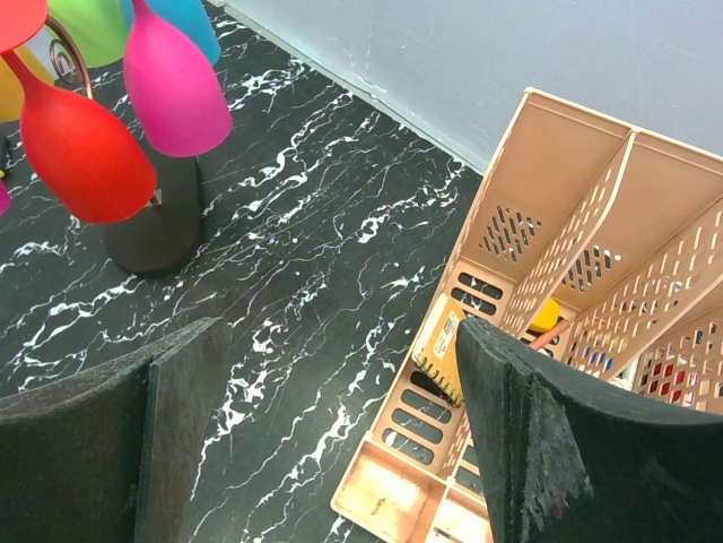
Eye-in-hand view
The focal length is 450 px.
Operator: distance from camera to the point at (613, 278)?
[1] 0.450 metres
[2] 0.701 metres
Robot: [1]
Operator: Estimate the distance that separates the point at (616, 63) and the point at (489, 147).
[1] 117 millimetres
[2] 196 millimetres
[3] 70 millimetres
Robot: [2]
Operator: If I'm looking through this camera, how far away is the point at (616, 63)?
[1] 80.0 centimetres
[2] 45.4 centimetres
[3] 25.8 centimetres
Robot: [2]
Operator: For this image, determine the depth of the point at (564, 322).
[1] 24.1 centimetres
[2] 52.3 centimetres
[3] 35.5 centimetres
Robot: [2]
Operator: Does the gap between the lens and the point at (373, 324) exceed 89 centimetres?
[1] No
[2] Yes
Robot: [1]
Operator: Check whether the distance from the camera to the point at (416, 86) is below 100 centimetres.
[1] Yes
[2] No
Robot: [1]
